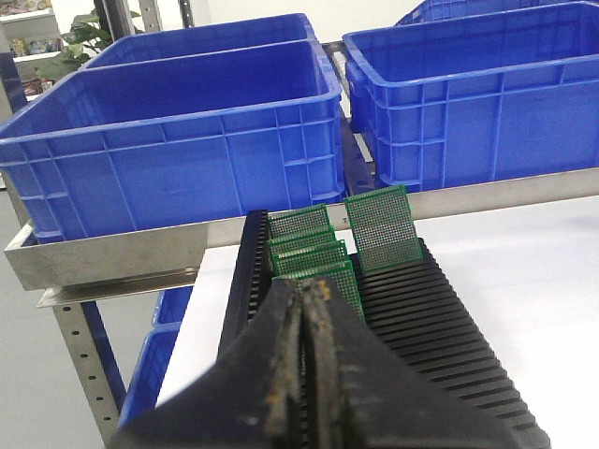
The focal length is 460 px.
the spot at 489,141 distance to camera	0.571 meters.
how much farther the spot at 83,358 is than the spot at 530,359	0.453 meters.
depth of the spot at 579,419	0.299 meters.
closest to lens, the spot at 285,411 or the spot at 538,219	The spot at 285,411.
